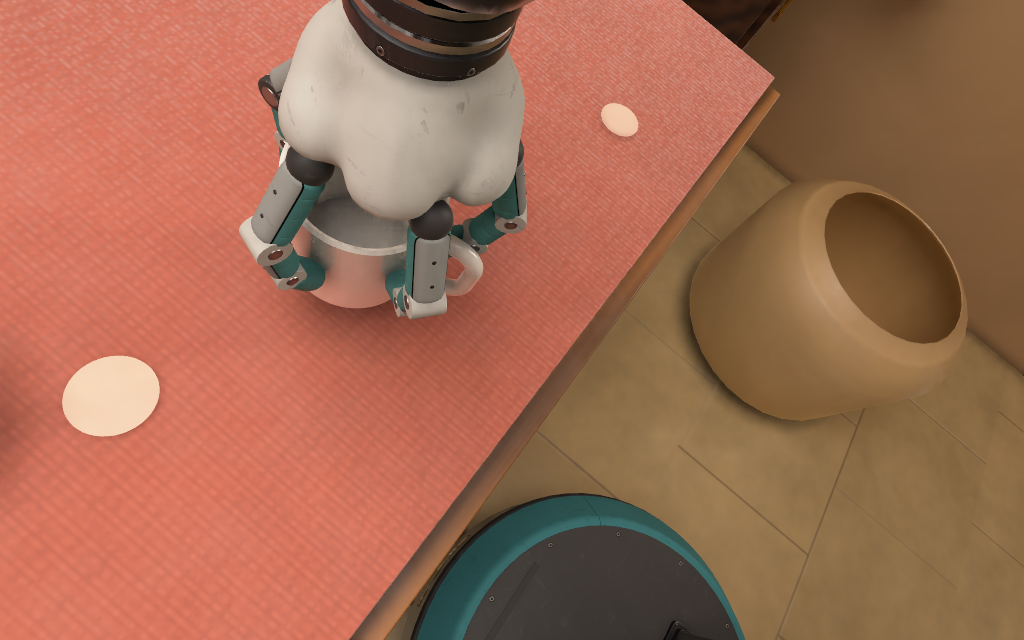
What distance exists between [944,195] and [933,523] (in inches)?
34.89

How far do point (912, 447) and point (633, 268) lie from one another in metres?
1.472

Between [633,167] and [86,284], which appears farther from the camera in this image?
[633,167]

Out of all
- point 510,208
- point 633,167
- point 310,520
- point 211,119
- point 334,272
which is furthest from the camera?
point 633,167

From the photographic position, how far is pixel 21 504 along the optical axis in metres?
0.313

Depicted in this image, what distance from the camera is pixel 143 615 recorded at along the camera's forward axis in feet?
1.018

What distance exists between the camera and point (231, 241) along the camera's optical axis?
0.401 meters

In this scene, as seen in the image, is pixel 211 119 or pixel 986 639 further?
pixel 986 639

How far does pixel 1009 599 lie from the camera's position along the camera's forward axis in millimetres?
1446

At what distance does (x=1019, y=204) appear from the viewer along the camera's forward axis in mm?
1460

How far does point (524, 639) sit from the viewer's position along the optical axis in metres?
0.839

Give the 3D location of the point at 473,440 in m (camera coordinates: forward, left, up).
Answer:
(0.400, 0.027, -0.086)

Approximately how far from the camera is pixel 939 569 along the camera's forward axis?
1.417 m

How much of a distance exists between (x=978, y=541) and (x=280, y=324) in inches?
73.62

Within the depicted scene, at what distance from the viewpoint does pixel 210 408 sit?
35.8cm

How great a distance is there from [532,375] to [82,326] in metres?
0.300

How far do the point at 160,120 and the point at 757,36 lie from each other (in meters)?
1.607

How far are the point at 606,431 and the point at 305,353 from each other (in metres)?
0.997

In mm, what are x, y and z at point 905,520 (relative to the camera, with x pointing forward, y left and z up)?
(1441, -1012, -516)

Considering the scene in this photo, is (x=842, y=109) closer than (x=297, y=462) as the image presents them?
No

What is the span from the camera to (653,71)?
0.603 m

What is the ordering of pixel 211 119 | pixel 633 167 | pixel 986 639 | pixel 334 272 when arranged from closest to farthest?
pixel 334 272 → pixel 211 119 → pixel 633 167 → pixel 986 639

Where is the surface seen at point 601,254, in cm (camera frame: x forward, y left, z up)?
(49.3, -7.9, 5.8)
